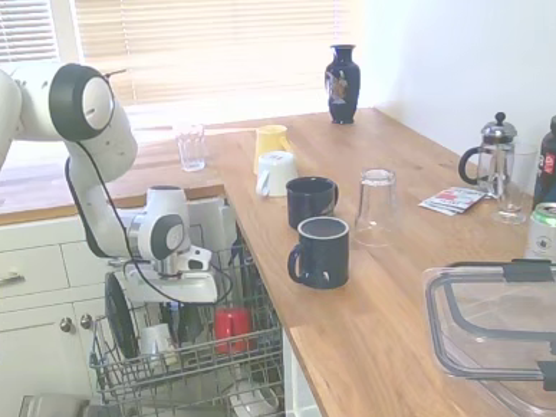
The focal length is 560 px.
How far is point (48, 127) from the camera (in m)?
0.73
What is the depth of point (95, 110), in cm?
71.8
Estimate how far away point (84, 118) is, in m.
0.71
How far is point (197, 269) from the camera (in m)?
1.18
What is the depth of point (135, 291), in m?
1.21
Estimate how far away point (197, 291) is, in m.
1.20
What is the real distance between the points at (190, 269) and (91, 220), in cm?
23.3
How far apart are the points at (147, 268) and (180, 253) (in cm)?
8.9
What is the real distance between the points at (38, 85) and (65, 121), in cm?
5.8
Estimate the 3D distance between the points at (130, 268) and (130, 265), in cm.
0.7
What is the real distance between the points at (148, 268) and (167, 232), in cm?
17.1
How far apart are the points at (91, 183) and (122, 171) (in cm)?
6.7
